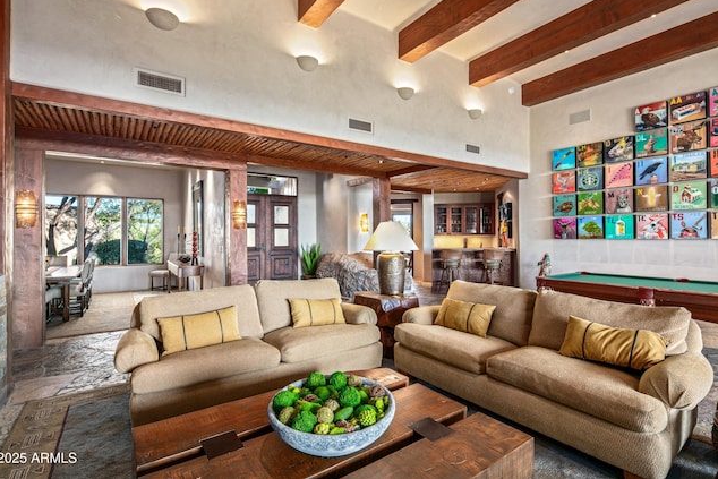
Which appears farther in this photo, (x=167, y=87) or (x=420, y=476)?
(x=167, y=87)

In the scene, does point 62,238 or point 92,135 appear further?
point 62,238

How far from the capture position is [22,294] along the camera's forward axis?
4.21 m

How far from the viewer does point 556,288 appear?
477 centimetres

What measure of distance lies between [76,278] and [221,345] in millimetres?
4915

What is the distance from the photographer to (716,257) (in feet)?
16.6

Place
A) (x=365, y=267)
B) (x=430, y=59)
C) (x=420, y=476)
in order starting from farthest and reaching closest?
(x=365, y=267), (x=430, y=59), (x=420, y=476)

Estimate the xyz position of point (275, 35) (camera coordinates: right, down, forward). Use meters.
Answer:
(-1.01, -2.48, 4.38)

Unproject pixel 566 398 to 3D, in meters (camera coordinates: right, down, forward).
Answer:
(1.16, 0.89, 2.03)

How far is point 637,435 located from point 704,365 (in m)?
0.60

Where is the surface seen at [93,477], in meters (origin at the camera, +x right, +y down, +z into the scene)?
(-1.42, 1.27, 1.93)

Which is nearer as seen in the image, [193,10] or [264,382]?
[264,382]

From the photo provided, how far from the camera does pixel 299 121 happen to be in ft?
15.0

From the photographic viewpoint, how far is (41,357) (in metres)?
3.95

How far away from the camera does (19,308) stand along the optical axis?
4.20m

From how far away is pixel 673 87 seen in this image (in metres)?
5.45

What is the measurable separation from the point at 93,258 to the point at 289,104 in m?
5.20

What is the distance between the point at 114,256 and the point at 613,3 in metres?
11.0

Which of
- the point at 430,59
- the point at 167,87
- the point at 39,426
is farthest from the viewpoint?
the point at 430,59

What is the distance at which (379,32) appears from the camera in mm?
5198

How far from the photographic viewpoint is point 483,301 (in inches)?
125

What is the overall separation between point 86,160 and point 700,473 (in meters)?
11.2

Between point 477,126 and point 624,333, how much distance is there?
4.99 metres
